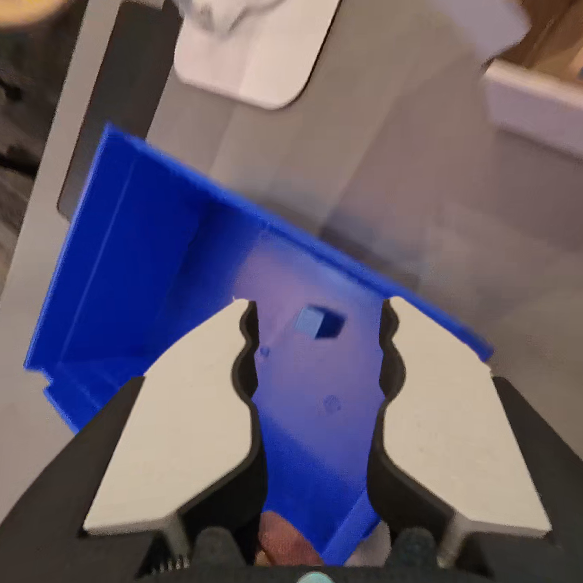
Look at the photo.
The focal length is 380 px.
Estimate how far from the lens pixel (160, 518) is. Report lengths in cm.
5.9 cm.
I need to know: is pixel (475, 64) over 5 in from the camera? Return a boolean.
True
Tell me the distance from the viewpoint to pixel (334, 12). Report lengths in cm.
32.6 cm.
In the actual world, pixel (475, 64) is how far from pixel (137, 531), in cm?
31.5 cm.
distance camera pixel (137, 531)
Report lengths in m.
0.058 m.
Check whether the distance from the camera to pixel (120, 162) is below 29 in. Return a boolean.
True
